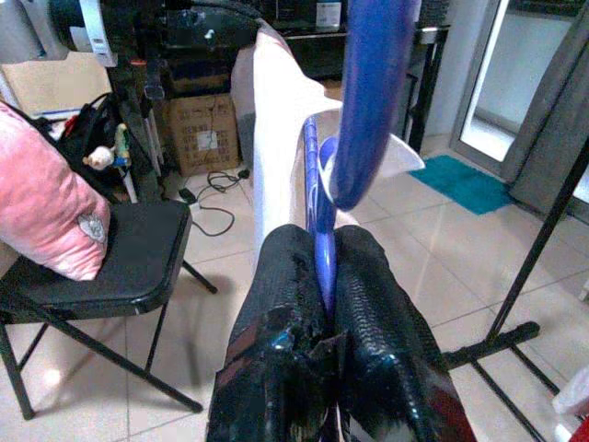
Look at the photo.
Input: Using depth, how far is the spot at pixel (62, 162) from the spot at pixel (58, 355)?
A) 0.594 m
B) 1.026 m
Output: A
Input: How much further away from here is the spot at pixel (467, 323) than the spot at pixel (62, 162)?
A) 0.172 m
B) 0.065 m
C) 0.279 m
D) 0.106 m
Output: C
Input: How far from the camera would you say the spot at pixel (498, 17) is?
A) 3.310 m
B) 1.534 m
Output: B
